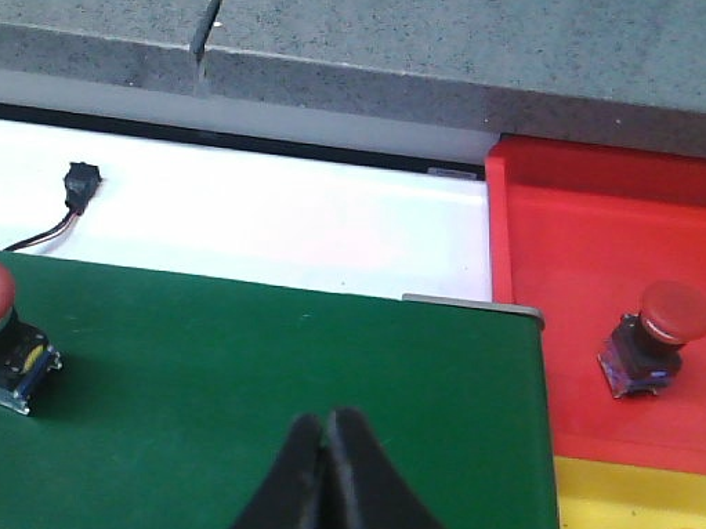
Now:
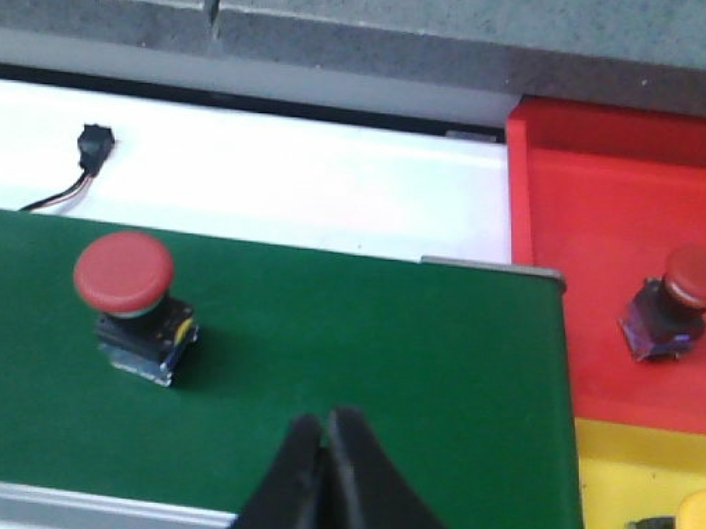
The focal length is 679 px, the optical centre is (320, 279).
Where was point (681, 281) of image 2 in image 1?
[655, 317]
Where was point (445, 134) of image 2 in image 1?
[427, 171]
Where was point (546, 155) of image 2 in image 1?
[525, 192]
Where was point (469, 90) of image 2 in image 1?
[449, 129]
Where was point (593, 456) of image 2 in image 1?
[573, 494]
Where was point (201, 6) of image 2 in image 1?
[187, 47]
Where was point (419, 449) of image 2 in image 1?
hidden
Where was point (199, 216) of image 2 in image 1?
[184, 252]
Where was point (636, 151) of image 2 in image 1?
[614, 188]
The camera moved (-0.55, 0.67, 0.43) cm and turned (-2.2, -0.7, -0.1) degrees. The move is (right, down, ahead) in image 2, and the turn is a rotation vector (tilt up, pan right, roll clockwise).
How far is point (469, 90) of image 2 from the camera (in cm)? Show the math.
In image 1: (449, 129)
Lens distortion: small
With the camera's turn undone = (449, 129) rotated by (2.2, 0.7, 0.1) degrees = (459, 101)
Disparity in y = 101 − 90 = 11 px
Pixels from centre = 101 − 279 = -178 px
Depth = (focal length × move down − pixels from centre × move ahead) ÷ disparity = (679 × 0.67 − (-178) × 0.43) ÷ 11 = (454.93 − (-76.54)) ÷ 11 = 531.47 ÷ 11 = 48.3 cm
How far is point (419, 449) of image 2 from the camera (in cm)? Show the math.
In image 1: hidden, so can't triangulate
Depth by eye ≈ 31.1 cm
